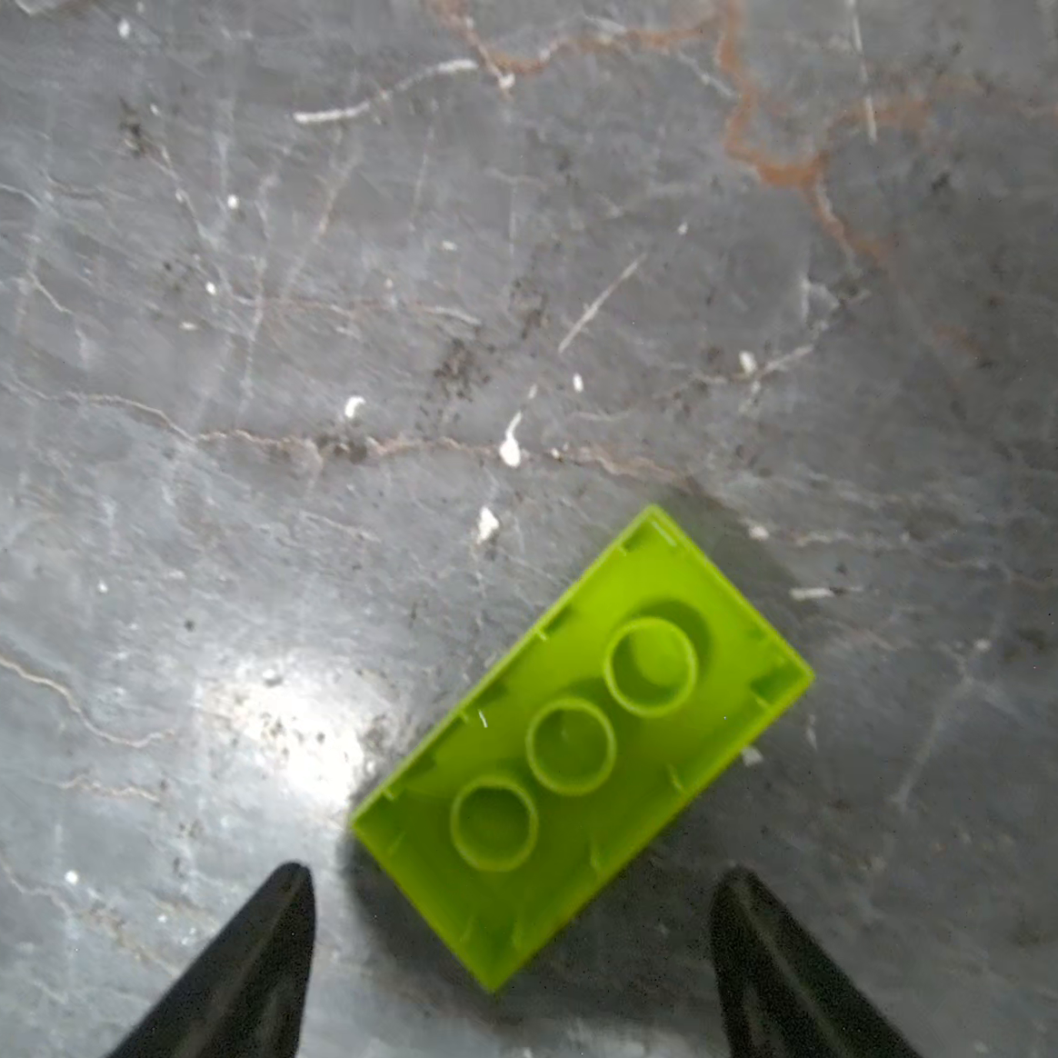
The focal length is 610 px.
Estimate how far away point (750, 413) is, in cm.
9.7
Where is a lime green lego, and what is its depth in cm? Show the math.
Location: (653, 672)
Endpoints: (414, 903), (735, 590)
Size in the image = √((735 − 414)² + (903 − 590)²) = 448 px
Real size ≈ 6.5 cm
Depth = focal length × real size ÷ size in the image = 610 × 6.5 ÷ 448 = 8.9 cm
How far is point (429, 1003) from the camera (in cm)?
10.5
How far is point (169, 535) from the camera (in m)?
0.110
